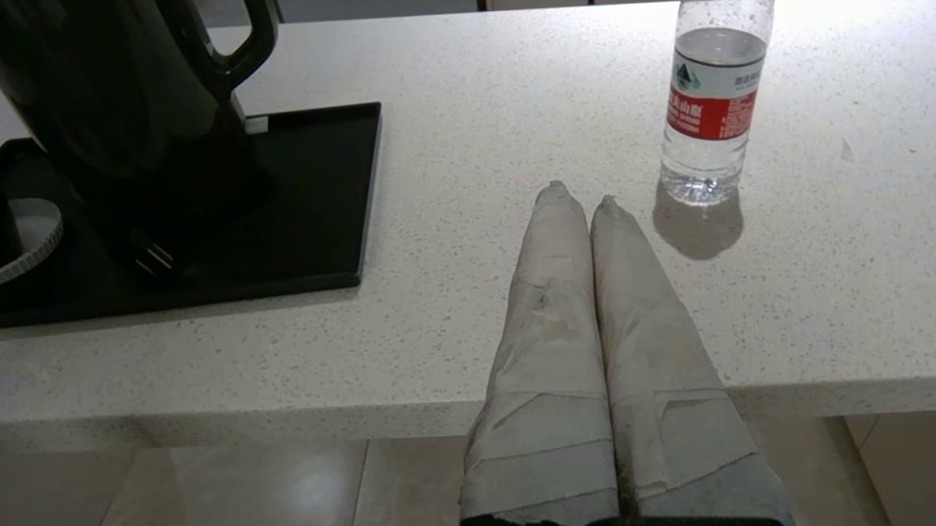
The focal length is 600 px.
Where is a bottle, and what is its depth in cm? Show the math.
Location: (716, 84)
Opposite edges: (672, 64), (761, 75)
Size in the image = sqrt((761 - 672)^2 + (75 - 64)^2) = 90 px
Actual size ≈ 5.9 cm
Distance from the camera = focal length * actual size / size in the image = 600 * 5.9 / 90 = 39.3 cm
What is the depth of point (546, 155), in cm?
52.4
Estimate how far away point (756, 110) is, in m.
0.555
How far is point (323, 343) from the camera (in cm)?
38.6
